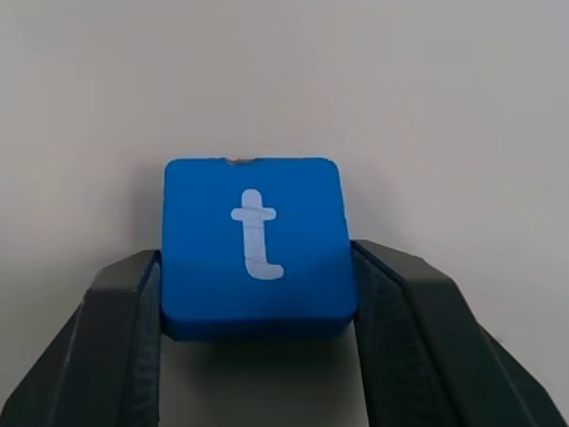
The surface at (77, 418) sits 2.3 inches from the camera.
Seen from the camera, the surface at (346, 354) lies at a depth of 4.2 inches.
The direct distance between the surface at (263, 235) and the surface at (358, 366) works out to 1.2 inches.
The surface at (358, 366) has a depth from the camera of 4.1 inches.
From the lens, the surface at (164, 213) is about 3.9 inches away.
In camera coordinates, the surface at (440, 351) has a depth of 2.6 inches.
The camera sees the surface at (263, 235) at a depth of 3.8 inches.
